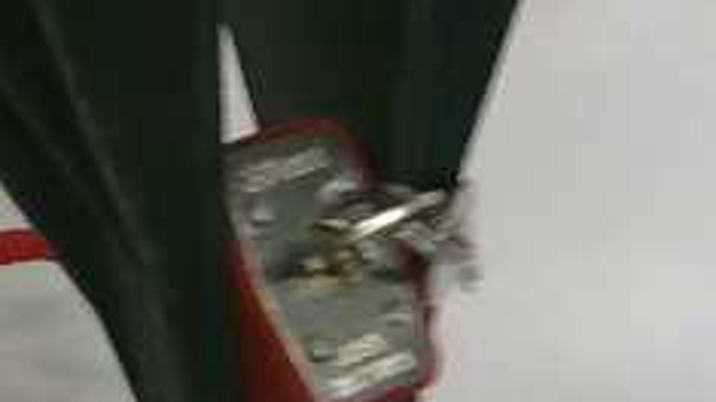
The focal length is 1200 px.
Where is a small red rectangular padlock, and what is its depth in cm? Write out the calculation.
Location: (336, 342)
Endpoints: (235, 286), (420, 274)
Span in pixels = sqrt((420 - 235)^2 + (286 - 274)^2) = 185 px
True span ≈ 2.1 cm
Depth = focal length * true span / span in pixels = 1200 * 2.1 / 185 = 13.6 cm
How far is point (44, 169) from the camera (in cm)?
15.7
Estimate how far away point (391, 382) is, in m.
0.130
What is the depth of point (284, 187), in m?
0.132
